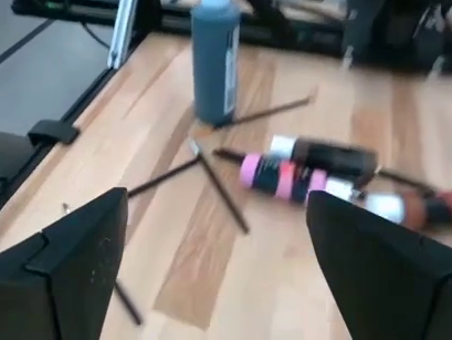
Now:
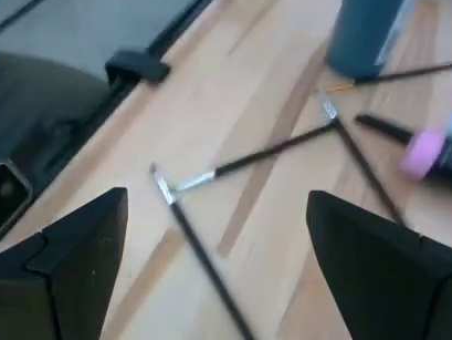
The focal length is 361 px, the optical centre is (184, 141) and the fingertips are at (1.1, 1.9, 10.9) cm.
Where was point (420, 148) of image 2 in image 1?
[246, 166]
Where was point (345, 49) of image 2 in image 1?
[202, 104]
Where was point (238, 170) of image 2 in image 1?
[130, 199]
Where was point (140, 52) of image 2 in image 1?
[56, 121]
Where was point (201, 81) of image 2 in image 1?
[103, 138]
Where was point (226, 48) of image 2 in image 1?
[123, 111]
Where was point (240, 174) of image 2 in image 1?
[131, 202]
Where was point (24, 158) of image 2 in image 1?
out of view
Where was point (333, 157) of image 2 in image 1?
[197, 181]
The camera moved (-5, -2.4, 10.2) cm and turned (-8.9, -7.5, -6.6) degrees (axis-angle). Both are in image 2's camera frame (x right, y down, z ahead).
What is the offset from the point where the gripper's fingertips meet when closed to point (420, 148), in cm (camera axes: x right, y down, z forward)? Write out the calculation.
In image 1: (246, 166)
Lens distortion: small
Without the rotation = (246, 166) rotated by (8.9, 7.5, 6.6) degrees = (296, 120)
Disparity in x = 296 - 420 = -124 px
Pixels from centre = 296 - 184 = 112 px
Depth = (focal length * move right - pixels from centre * move ahead) / disparity = (361 * (-5) - 112 * 10.2) / (-124) = (-1805 - 1142.4) / (-124) = -2947.4 / (-124) = 23.8 cm
Right of the camera: about 15.8 cm
Down from the camera: about 0.5 cm
From the fingertips = (right, down, depth) - fingertips = (15.8, 0.5, 23.8) - (1.1, 1.9, 10.9) = (14.7, -1.4, 12.9) cm
Is that point where the fingertips would close? no
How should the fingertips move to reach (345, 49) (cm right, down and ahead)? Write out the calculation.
In image 1: (202, 104)
Lens distortion: small
Without the rotation = (202, 104) rotated by (8.9, 7.5, 6.6) degrees = (259, 50)
Disparity in x = 259 - 345 = -86 px
Pixels from centre = 259 - 184 = 75 px
Depth = (focal length * move right - pixels from centre * move ahead) / disparity = (361 * (-5) - 75 * 10.2) / (-86) = (-1805 - 765) / (-86) = -2570 / (-86) = 29.9 cm
Right of the camera: about 13.4 cm
Down from the camera: about -7.7 cm
From the fingertips = (right, down, depth) - fingertips = (13.4, -7.7, 29.9) - (1.1, 1.9, 10.9) = (12.3, -9.6, 19.0) cm
Is that point where the fingertips would close? no
